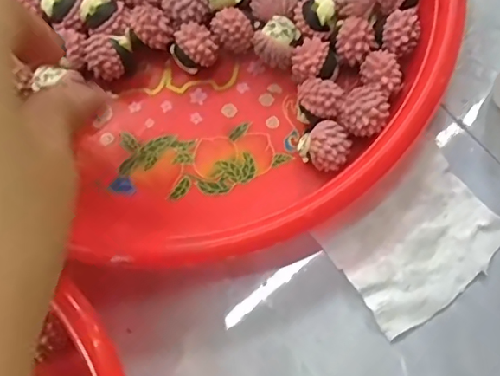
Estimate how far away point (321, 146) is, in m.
0.210
